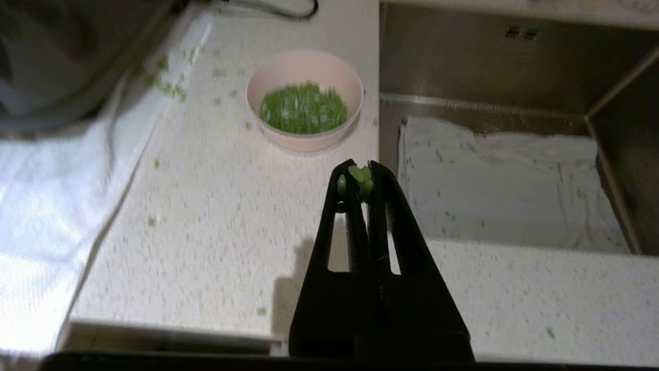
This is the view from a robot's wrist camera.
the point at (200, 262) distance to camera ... 285 mm.
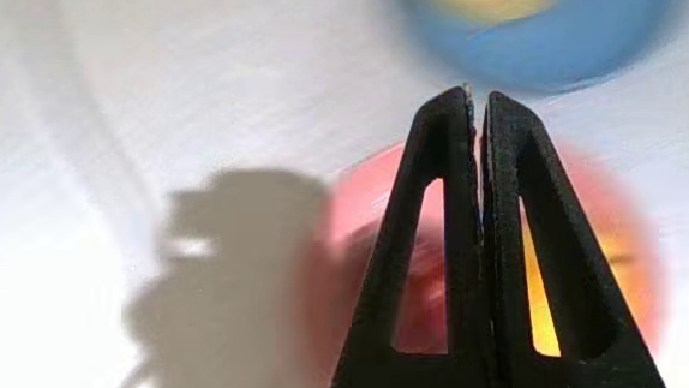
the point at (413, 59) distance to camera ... 525 mm.
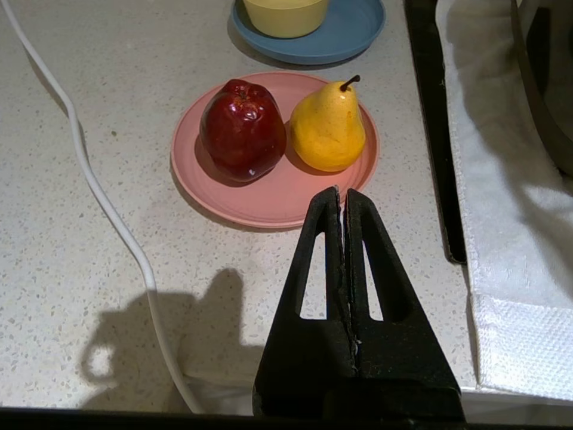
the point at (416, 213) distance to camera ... 365 mm.
